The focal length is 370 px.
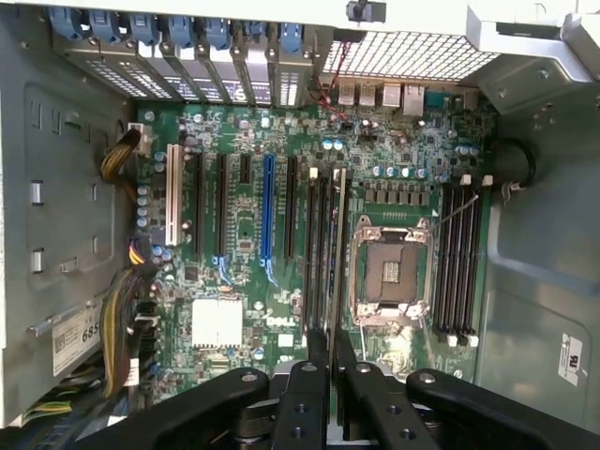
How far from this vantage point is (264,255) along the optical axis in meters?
0.324

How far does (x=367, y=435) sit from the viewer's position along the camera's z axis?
8.7 centimetres

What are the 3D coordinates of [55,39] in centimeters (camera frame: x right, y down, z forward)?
(-13.8, -10.8, 20.7)

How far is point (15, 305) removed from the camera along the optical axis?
0.619 feet

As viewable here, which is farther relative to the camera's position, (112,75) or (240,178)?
(240,178)

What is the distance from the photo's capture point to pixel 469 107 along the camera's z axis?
1.018ft

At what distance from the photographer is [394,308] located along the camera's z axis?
1.118ft

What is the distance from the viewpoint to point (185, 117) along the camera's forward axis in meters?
0.321

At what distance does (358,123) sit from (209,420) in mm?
289

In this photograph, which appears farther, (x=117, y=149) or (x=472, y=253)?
(x=472, y=253)

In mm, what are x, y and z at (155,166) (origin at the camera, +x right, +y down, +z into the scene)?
(-124, -54, 316)

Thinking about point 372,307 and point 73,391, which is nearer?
point 73,391

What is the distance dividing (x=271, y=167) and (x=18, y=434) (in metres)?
0.275

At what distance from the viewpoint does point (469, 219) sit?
34.0 centimetres

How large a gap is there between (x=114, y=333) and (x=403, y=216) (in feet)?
0.829

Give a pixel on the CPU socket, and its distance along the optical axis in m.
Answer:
(389, 272), 0.341 m

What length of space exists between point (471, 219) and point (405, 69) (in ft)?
0.501

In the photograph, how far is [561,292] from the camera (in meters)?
0.255
